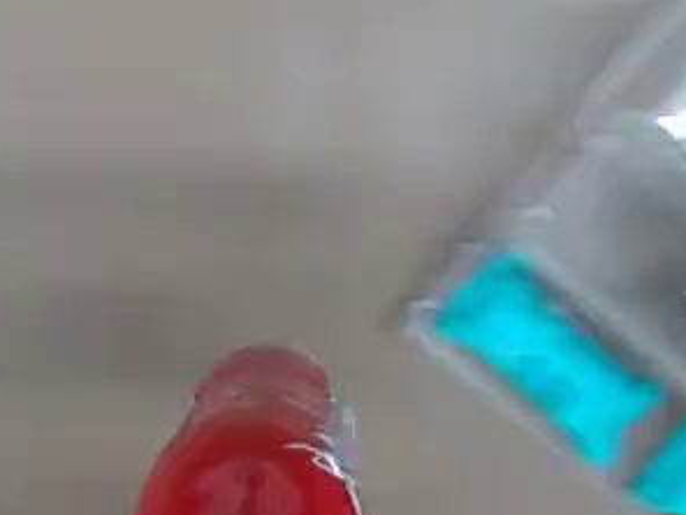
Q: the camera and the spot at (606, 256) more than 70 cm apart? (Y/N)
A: N
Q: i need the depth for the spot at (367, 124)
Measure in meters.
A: 0.499
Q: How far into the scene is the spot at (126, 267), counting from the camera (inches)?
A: 20.4
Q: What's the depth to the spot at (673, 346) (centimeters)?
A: 49.4
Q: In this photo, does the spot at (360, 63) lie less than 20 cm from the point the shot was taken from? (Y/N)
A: N
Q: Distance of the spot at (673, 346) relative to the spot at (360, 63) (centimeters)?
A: 22.8
